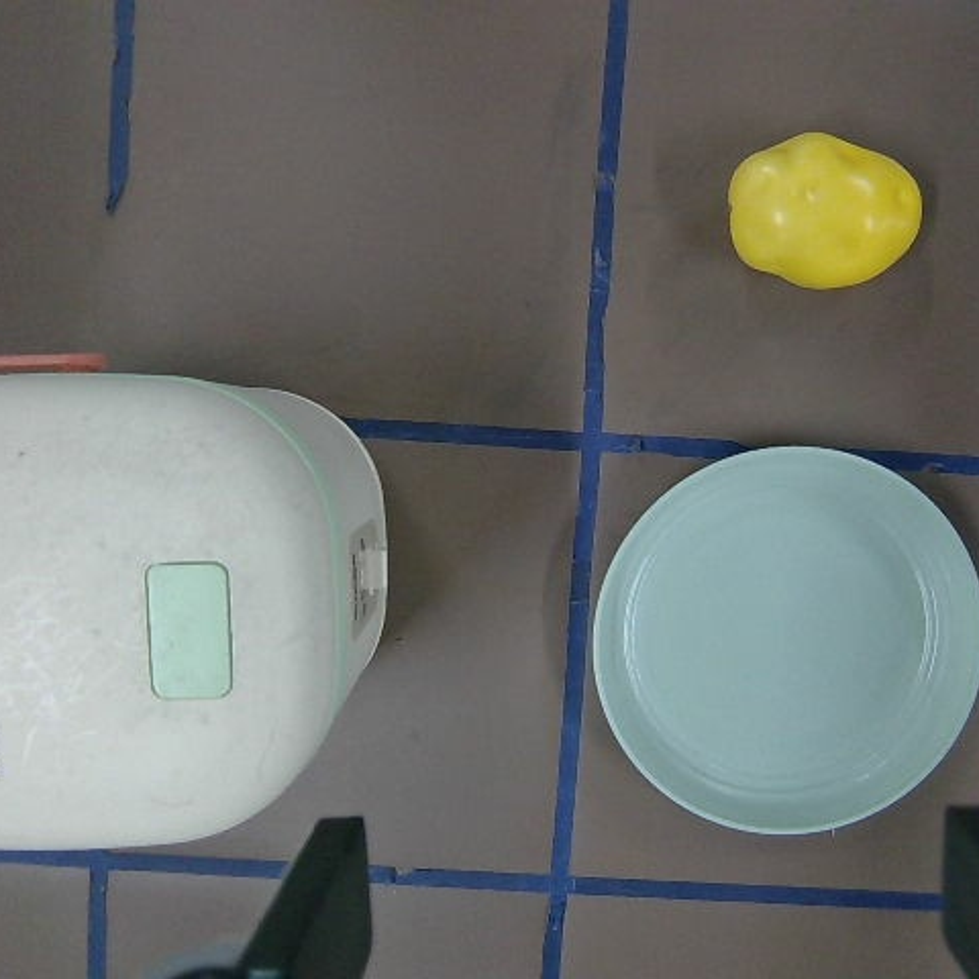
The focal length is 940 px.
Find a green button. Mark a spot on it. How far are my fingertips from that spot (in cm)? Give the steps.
Where the fingertips would meet: pixel (651, 837), depth ≈ 16.0 cm
Green button: pixel (188, 592), depth ≈ 30.5 cm
Forward = object depth - fingertip depth = 30.5 - 16.0 = 14.5 cm
Right of the fingertips ≈ -14.0 cm
Down from the fingertips ≈ -2.5 cm
Straight-line distance = √(forward² + right² + down²) = √(14.5² + (-14.0)² + (-2.5)²) = 20.3 cm
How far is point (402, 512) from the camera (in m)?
0.493
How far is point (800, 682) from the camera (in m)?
0.498
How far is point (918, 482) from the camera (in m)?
0.498
